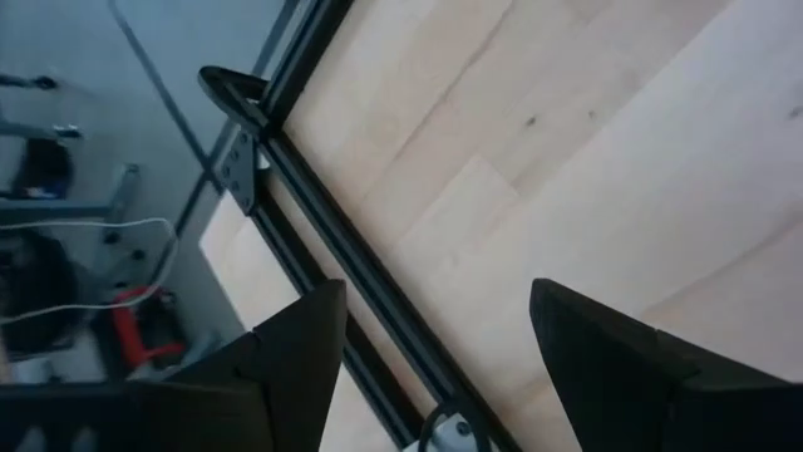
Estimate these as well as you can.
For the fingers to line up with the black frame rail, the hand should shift fifteen centimetres to the left.
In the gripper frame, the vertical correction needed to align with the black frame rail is four centimetres up.
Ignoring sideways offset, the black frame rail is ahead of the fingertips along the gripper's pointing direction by twenty-nine centimetres.
